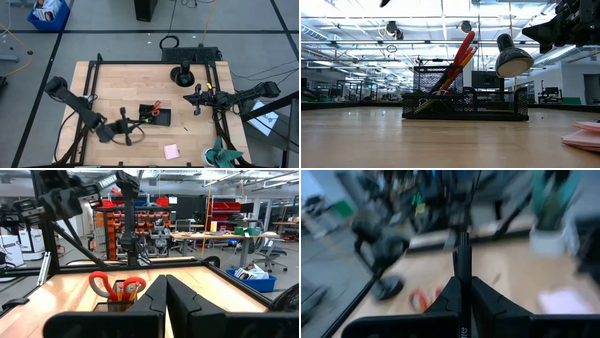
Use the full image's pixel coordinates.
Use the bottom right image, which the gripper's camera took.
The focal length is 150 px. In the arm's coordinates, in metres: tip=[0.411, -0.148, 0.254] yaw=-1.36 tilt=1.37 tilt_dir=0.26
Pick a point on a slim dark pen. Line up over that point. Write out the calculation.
Slim dark pen: pixel (463, 277)
Spot straight below the gripper: (465, 282)
Gap right in the image ≈ 0.001 m
Gap up in the image ≈ -0.006 m (measured parallel to the ground, though from here the point appears above the landing spot)
Image right, in the arm's axes = (cos(yaw), sin(yaw)) = (cos(-1.36), sin(-1.36)) = (0.209, -0.978)
Image up, in the arm's axes = (-sin(yaw), cos(yaw)) = (0.978, 0.209)
Move = gap right × image right + gap up × image up = 0.001 × (0.209, -0.978) + (-0.006) × (0.978, 0.209) = (-0.006, -0.002) m
Target = tip + move = (0.411, -0.148) + (-0.006, -0.002) = (0.405, -0.150) m
Length of the move = √((-0.006)² + (-0.002)²) = 0.006 m
Lined up already (within 0.02 m)? 0.006 < 0.02, so yes
